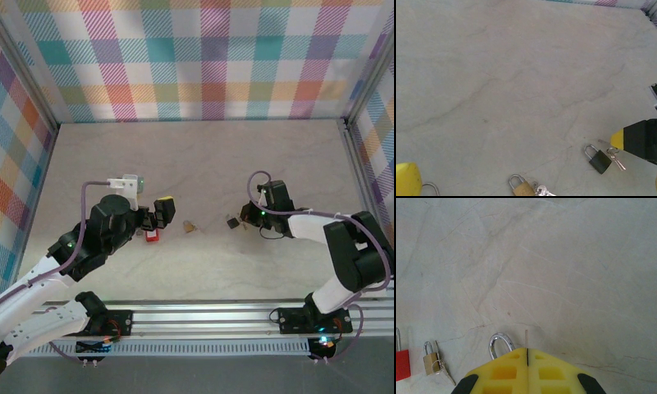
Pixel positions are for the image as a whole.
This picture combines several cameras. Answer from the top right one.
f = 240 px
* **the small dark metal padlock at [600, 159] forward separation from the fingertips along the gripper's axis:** 0.23 metres.
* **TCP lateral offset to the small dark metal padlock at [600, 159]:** 0.11 metres to the right.
